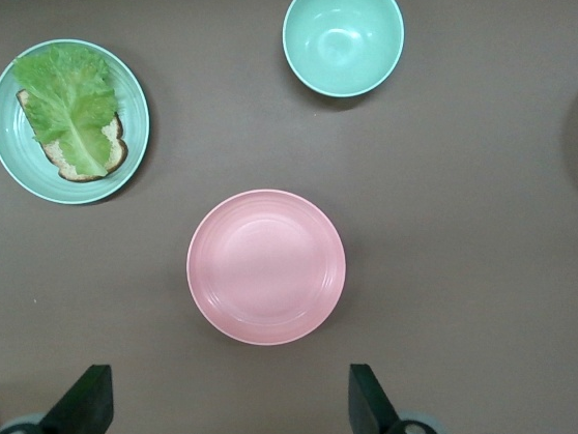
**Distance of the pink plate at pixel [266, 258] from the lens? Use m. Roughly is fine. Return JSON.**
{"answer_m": 0.52}

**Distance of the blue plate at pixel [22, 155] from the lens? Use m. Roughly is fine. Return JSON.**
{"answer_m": 0.51}

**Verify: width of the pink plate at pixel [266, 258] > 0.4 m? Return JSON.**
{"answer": false}

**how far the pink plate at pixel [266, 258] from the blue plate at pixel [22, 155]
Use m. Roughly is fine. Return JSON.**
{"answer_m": 0.34}

